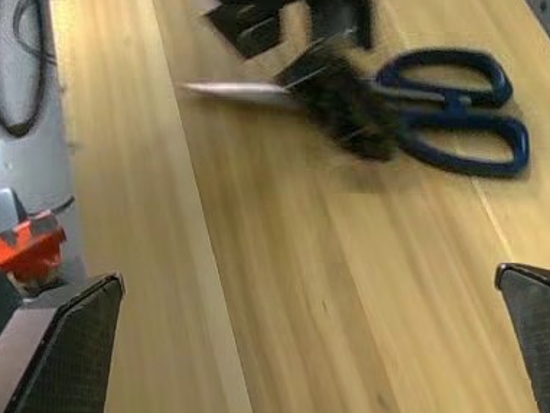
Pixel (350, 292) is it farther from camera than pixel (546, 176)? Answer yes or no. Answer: No.
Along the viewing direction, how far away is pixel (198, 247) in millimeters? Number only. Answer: 251
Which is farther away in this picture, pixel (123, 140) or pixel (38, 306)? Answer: pixel (123, 140)
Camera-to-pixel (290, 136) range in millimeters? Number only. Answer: 291
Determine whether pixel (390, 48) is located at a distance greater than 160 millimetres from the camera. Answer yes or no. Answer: Yes.
